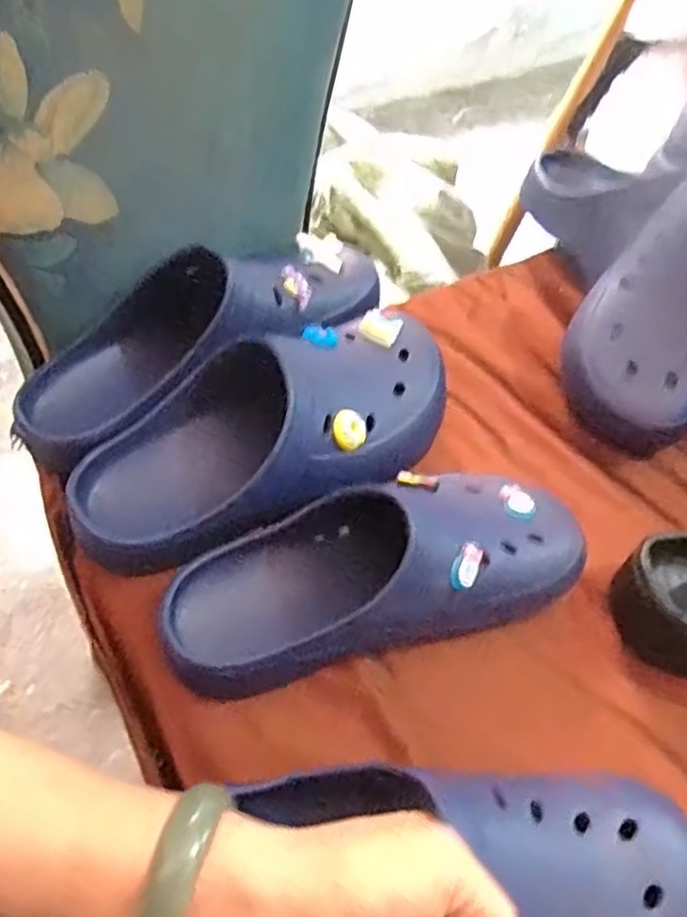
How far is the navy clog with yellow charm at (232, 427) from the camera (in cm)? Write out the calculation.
Edges: (68, 511), (442, 357)
True size ≈ 27.0 cm
Size in the image = √((442 - 68)² + (511 - 357)²) = 404 px
Focal length ≈ 700 px
Distance from the camera = focal length × true size / size in the image = 700 × 27.0 / 404 = 46.8 cm
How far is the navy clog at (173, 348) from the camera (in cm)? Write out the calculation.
Edges: (12, 433), (354, 249)
True size ≈ 28.7 cm
Size in the image = √((354 - 12)² + (433 - 249)²) = 388 px
Distance from the camera = focal length × true size / size in the image = 700 × 28.7 / 388 = 51.8 cm
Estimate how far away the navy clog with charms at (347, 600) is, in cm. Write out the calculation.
Edges: (159, 635), (573, 517)
True size ≈ 25.7 cm
Size in the image = √((573 - 159)² + (635 - 517)²) = 430 px
Distance from the camera = focal length × true size / size in the image = 700 × 25.7 / 430 = 41.8 cm
